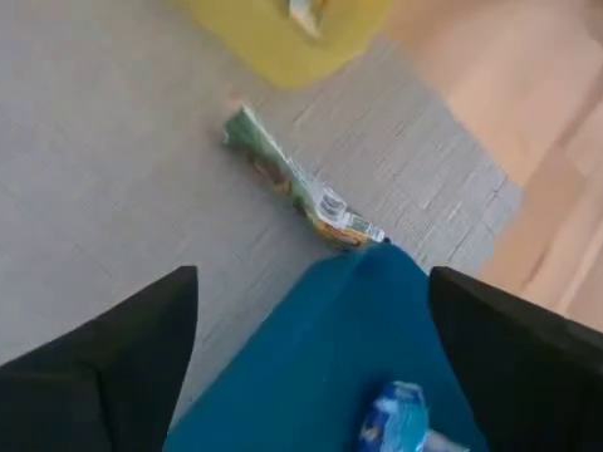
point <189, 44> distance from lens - 241mm
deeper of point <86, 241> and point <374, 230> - point <374, 230>
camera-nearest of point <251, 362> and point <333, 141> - point <251, 362>
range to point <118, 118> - 223mm
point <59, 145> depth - 210mm
